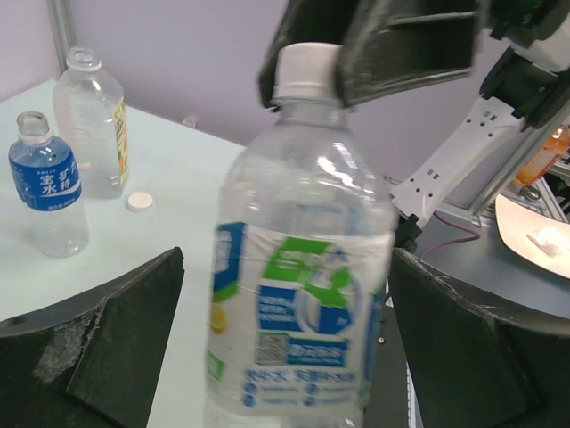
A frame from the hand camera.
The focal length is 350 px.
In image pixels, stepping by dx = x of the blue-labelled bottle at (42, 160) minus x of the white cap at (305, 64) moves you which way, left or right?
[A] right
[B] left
[B] left

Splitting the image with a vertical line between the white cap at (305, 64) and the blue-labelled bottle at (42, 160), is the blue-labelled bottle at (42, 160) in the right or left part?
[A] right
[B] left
[B] left

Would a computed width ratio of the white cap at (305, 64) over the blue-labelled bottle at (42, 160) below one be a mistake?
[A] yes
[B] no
[B] no

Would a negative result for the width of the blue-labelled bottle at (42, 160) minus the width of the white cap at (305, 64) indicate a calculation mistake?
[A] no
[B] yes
[B] yes

